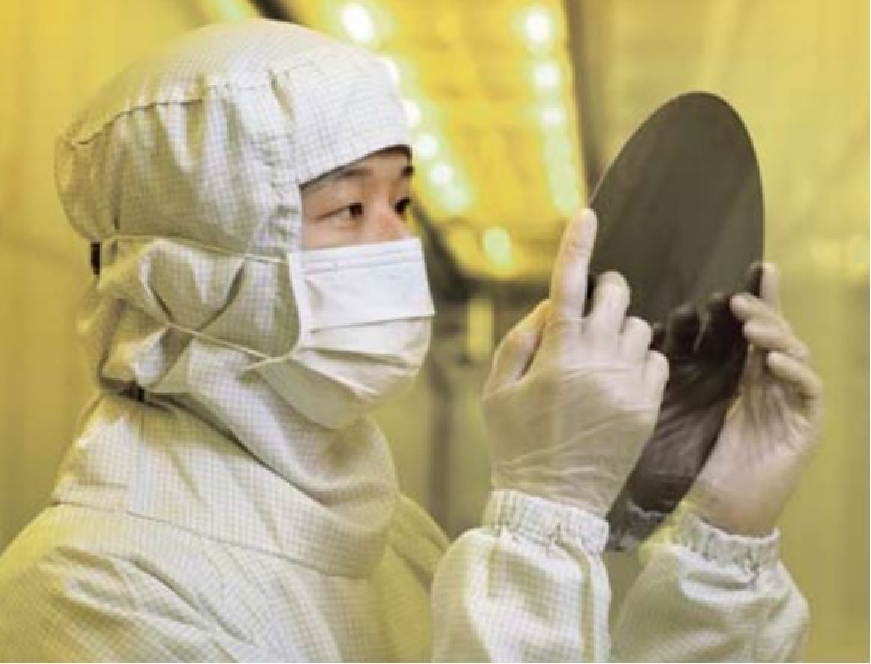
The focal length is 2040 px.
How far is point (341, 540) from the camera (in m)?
1.40
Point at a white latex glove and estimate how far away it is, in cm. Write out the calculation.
Location: (573, 386)
Edge pixels: (558, 500), (594, 216)
Size in the image = √((594 − 558)² + (500 − 216)²) = 286 px
Real size ≈ 17.9 cm
Depth = focal length × real size / size in the image = 2040 × 17.9 / 286 = 127.7 cm
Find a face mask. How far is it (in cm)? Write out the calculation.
Location: (353, 329)
Edge pixels: (307, 417), (403, 240)
Size in the image = √((403 − 307)² + (417 − 240)²) = 201 px
Real size ≈ 13.8 cm
Depth = focal length × real size / size in the image = 2040 × 13.8 / 201 = 140.1 cm
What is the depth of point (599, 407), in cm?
126.7
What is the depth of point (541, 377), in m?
1.27
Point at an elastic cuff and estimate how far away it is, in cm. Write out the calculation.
Location: (545, 519)
Edge pixels: (487, 504), (606, 536)
Size in the image = √((606 − 487)² + (536 − 504)²) = 123 px
Real size ≈ 7.5 cm
Depth = focal length × real size / size in the image = 2040 × 7.5 / 123 = 124.4 cm
